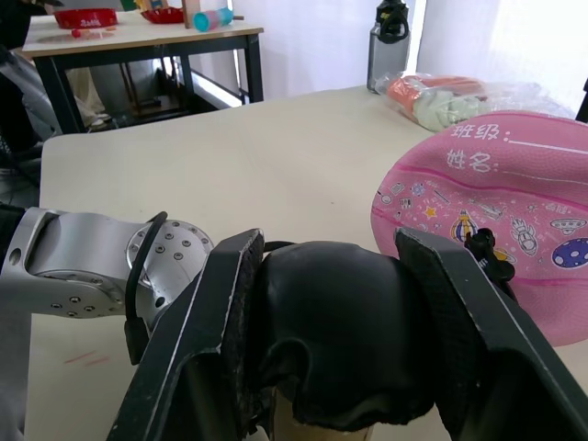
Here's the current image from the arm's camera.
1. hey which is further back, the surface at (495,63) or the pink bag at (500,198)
The surface at (495,63).
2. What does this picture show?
It shows a dark gripper holding a black object over a pale table, with a silver robot arm on the left and a pink item decorated with space drawings on the right.
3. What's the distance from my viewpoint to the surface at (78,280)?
206mm.
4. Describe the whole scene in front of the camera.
A dark gripper with a rounded black object between its fingers is in the foreground, over a pale tabletop. A pink item with space-themed drawings and Chinese writing is on the right, and a silver robot arm reaches in from the left. Farther back are a clear plastic bag with orange and pale green contents, a bottle, and another table with red containers on it.
